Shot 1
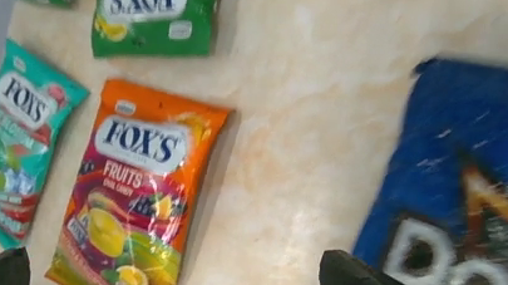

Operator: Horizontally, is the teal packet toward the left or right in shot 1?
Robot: left
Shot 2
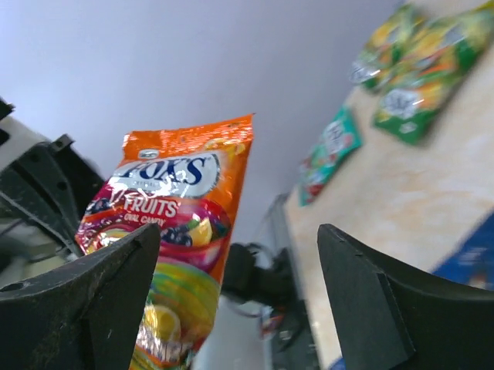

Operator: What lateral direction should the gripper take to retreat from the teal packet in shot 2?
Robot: left
